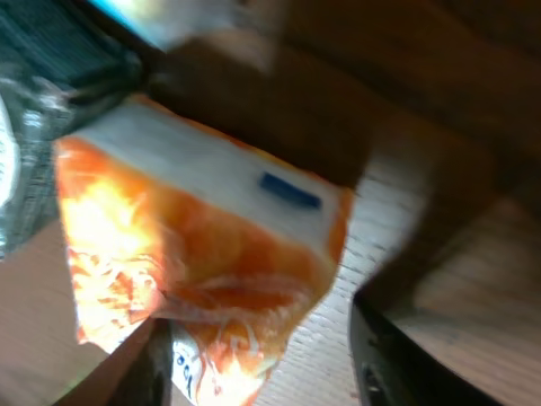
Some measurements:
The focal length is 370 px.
The picture puts the spot at (382, 58) at a depth of 6 centimetres.
Measured point to point, the spot at (17, 186) and the spot at (215, 41) are 5 centimetres apart.
The depth of the spot at (148, 86) is 8 centimetres.
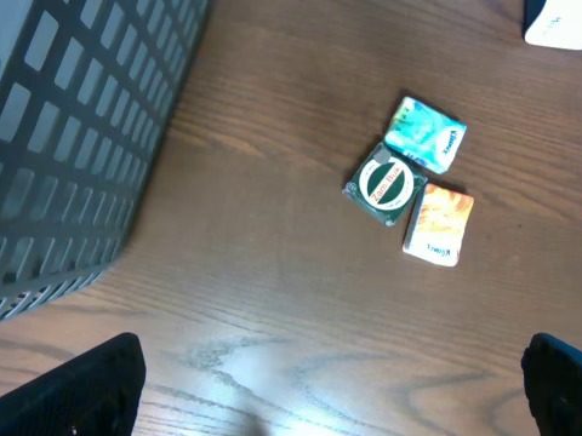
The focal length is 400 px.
The picture puts the spot at (520, 393) at a depth of 40 centimetres.
Measured point to point, the spot at (467, 47) and the spot at (359, 178) are 21 centimetres apart.
The depth of the spot at (132, 89) is 30 centimetres.
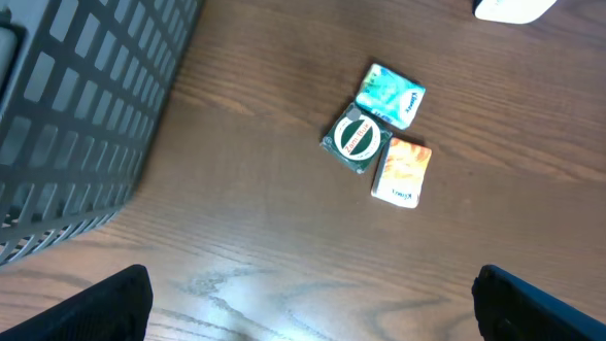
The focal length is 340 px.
The picture puts the spot at (595, 117) at a depth of 45 centimetres.
Measured point to point, the spot at (371, 229) and the spot at (170, 102) are 30 centimetres apart.
The depth of the spot at (279, 271) is 41 centimetres.
